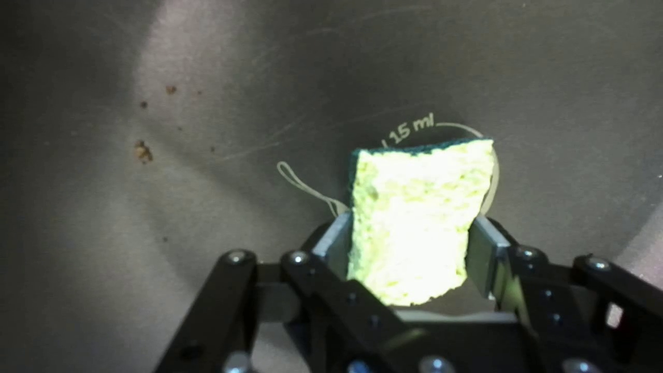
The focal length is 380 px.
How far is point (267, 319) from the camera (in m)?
0.117
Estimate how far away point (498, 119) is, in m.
0.149
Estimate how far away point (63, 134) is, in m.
0.132
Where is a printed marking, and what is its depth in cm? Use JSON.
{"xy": [412, 128], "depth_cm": 14.7}
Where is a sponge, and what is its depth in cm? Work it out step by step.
Location: (420, 217)
Opposite edges: (352, 217), (471, 224)
Span in pixels = sqrt((471 - 352)^2 + (224 - 217)^2) = 119 px
Physical span: about 4.6 cm
Distance = focal length * physical span / span in pixels = 380 * 4.6 / 119 = 14.7 cm
